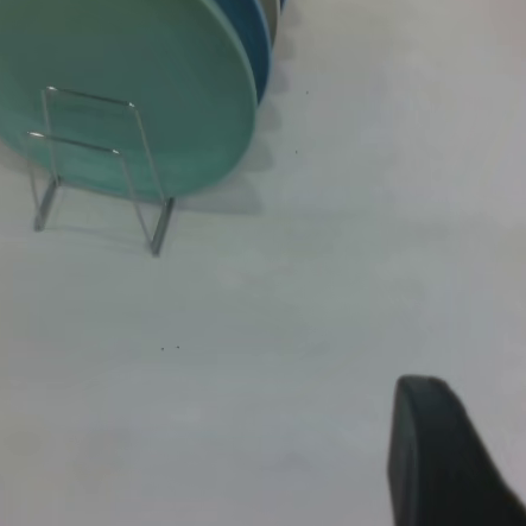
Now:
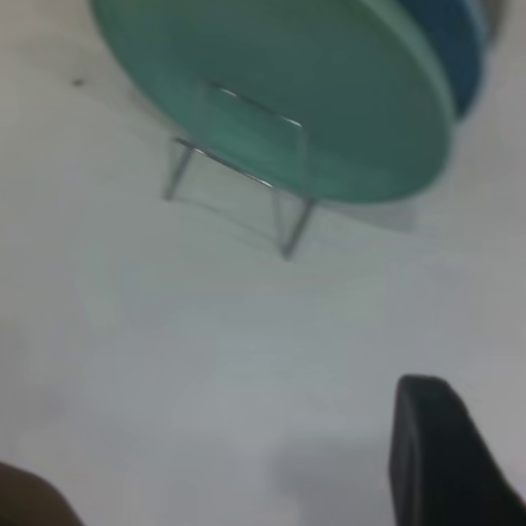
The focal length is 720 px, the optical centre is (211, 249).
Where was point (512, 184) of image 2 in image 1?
[333, 162]
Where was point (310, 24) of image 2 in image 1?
[118, 9]
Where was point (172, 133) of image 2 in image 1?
[35, 175]
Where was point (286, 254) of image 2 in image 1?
[154, 254]
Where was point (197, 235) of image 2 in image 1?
[71, 253]
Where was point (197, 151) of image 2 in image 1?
[61, 185]
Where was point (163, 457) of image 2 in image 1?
[70, 452]
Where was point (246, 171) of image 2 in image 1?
[106, 193]
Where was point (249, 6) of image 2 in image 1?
[68, 10]
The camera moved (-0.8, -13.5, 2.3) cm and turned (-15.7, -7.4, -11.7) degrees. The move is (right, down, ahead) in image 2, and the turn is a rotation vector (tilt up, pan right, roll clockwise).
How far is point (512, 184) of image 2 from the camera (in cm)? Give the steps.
In image 1: (333, 162)
Lens distortion: small
Corrected for the turn = (333, 162) rotated by (15.7, 7.4, 11.7) degrees = (482, -15)
Parallax in y = -15 - 184 = -199 px
Pixels from centre = -15 - 249 = -264 px
Depth = (focal length × move down - pixels from centre × move ahead) / parallax = (720 × (-13.5) - (-264) × 2.3) / (-199) = (-9720 - (-607.2)) / (-199) = -9112.8 / (-199) = 45.8 cm
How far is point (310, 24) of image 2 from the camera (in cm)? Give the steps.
In image 1: (118, 9)
Lens distortion: small
Corrected for the turn = (118, 9) rotated by (15.7, 7.4, 11.7) degrees = (285, -243)
Parallax in y = -243 - 24 = -267 px
Pixels from centre = -243 - 249 = -492 px
Depth = (focal length × move down - pixels from centre × move ahead) / parallax = (720 × (-13.5) - (-492) × 2.3) / (-267) = (-9720 - (-1131.6)) / (-267) = -8588.4 / (-267) = 32.2 cm
